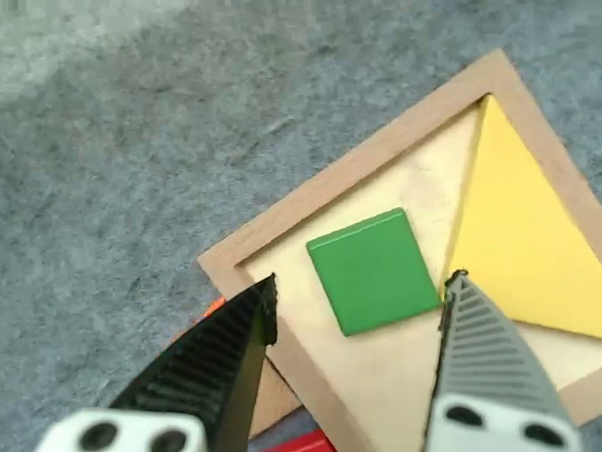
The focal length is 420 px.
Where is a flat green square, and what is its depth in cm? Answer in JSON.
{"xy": [373, 271], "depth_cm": 14.2}
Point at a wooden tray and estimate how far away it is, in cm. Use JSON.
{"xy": [376, 152], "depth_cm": 13.5}
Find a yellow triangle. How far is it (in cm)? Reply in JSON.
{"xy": [522, 245], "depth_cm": 13.6}
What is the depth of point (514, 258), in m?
0.137
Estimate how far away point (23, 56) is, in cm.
15.2
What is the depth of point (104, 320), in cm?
16.6
